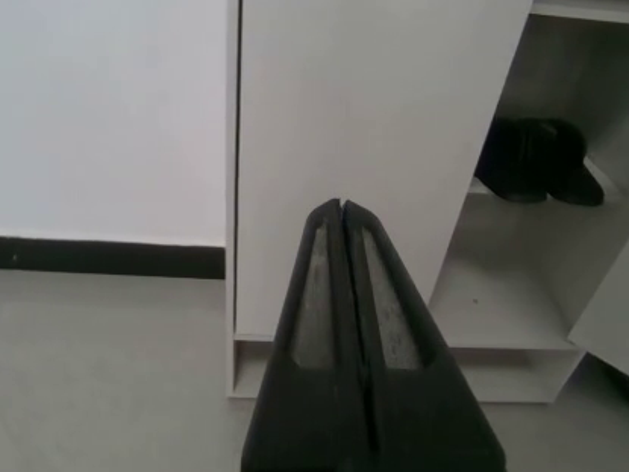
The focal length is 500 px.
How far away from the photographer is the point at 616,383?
0.817m

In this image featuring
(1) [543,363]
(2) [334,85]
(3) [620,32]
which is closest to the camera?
(2) [334,85]

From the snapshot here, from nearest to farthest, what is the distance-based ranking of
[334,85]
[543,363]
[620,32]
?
[334,85]
[620,32]
[543,363]

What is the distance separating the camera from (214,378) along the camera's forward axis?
0.729 m

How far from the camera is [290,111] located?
0.428 m

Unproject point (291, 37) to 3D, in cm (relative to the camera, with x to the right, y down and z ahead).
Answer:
(-1.8, -15.6, 39.0)

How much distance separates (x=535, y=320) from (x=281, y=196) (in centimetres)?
44.7

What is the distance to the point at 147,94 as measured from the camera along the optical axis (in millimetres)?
680

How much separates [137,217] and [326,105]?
0.477 metres

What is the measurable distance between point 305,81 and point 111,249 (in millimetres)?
541

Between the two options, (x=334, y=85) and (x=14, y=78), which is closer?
(x=334, y=85)

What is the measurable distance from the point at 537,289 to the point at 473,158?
36.5 cm

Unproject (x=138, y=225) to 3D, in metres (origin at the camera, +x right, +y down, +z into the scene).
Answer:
(-0.288, -0.017, 0.802)

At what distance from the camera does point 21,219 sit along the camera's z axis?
78.0cm

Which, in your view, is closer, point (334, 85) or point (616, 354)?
point (334, 85)

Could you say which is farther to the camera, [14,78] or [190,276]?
[190,276]

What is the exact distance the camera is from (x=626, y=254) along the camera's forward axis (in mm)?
585

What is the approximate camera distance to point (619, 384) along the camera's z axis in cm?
82.4

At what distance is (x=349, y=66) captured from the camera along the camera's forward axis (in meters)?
0.411

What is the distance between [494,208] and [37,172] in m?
0.727

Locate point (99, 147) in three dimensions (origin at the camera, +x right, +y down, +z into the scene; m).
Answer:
(-0.317, -0.129, 0.720)

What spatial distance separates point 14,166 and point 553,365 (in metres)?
0.854

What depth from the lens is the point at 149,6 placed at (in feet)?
2.019
